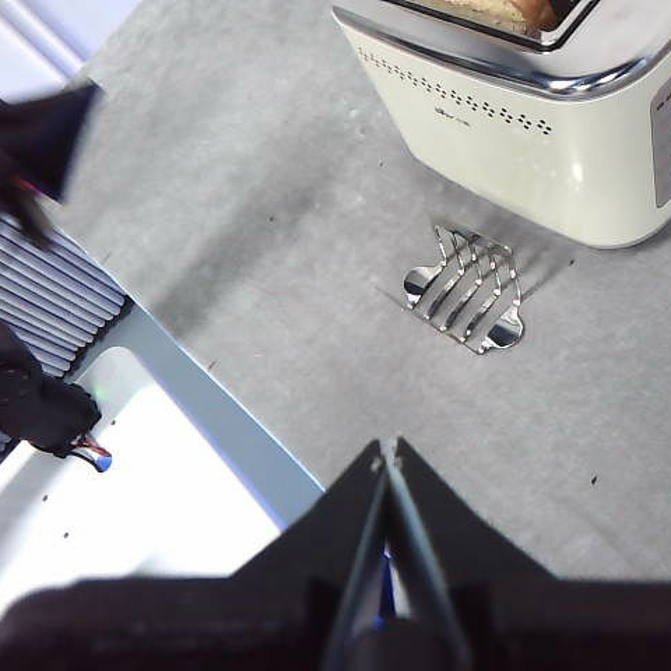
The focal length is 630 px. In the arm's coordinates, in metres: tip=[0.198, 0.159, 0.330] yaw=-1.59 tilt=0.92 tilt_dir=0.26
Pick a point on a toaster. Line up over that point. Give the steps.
Toaster: at (590, 122)
Going straight down, the gripper lands at: (559, 620)
Error right in the image ≈ 0.060 m
Error up in the image ≈ 0.228 m
Image right, in the arm's axes = (cos(yaw), sin(yaw)) = (cos(-1.59), sin(-1.59)) = (-0.019, -1.000)
Image up, in the arm's axes = (-sin(yaw), cos(yaw)) = (1.000, -0.019)
Move = error right × image right + error up × image up = 0.060 × (-0.019, -1.000) + 0.228 × (1.000, -0.019) = (0.227, -0.064) m
New position = tip + move = (0.198, 0.159) + (0.227, -0.064) = (0.425, 0.095) m
Length of the move = √(0.227² + (-0.064)²) = 0.236 m
Lined up already (within 0.02 m)? 0.236 ≥ 0.02, so no
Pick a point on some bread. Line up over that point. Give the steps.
Bread: at (512, 21)
Going straight down, the gripper lands at: (559, 620)
Error right in the image ≈ 0.028 m (measured parallel to the ground, though from here the point appears left of the landing spot)
Error up in the image ≈ 0.286 m
Image right, in the arm's axes = (cos(yaw), sin(yaw)) = (cos(-1.59), sin(-1.59)) = (-0.019, -1.000)
Image up, in the arm's axes = (-sin(yaw), cos(yaw)) = (1.000, -0.019)
Move = error right × image right + error up × image up = 0.028 × (-0.019, -1.000) + 0.286 × (1.000, -0.019) = (0.285, -0.033) m
New position = tip + move = (0.198, 0.159) + (0.285, -0.033) = (0.483, 0.126) m
Length of the move = √(0.285² + (-0.033)²) = 0.287 m
Lined up already (within 0.02 m)? 0.287 ≥ 0.02, so no
